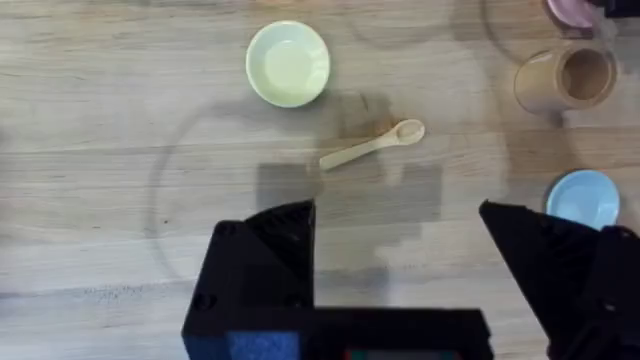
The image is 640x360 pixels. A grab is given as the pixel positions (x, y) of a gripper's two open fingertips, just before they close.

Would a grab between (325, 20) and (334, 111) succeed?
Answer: No

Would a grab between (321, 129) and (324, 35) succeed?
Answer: No

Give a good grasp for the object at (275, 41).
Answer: [[241, 69], [334, 64]]

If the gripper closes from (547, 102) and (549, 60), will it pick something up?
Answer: No

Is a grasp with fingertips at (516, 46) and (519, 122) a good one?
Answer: No

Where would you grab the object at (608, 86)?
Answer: [[554, 38], [565, 121]]

